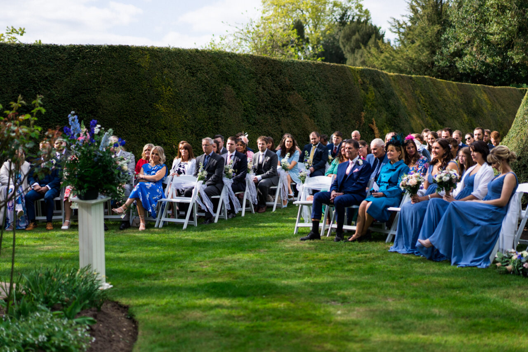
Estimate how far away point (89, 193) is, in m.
5.051
